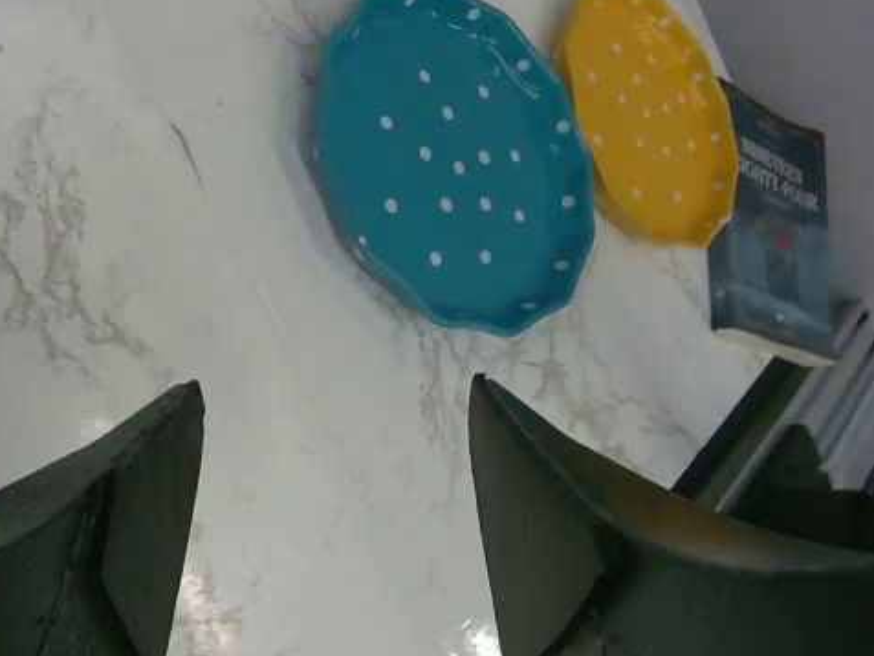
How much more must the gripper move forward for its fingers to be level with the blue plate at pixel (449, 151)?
About 9 inches.

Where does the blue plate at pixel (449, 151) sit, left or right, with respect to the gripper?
Right.

